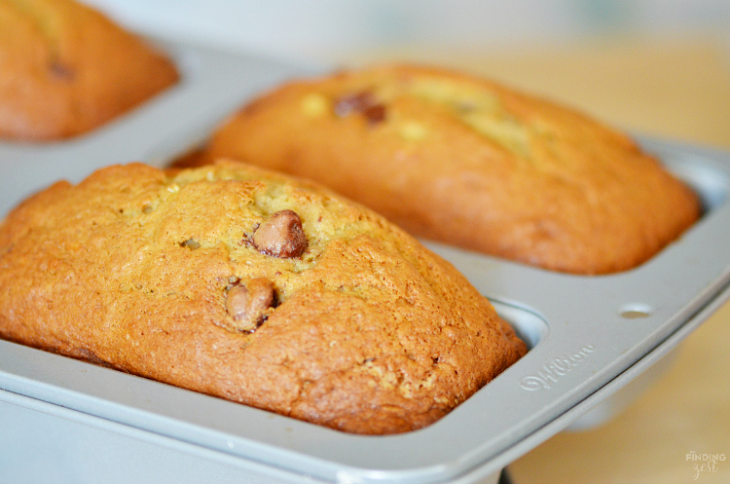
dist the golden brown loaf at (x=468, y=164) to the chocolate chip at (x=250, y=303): 0.08 m
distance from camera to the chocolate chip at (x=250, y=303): 0.20 m
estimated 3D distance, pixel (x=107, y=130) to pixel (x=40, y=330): 0.09 m
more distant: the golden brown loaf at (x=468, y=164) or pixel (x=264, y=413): the golden brown loaf at (x=468, y=164)
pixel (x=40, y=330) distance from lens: 0.21 m
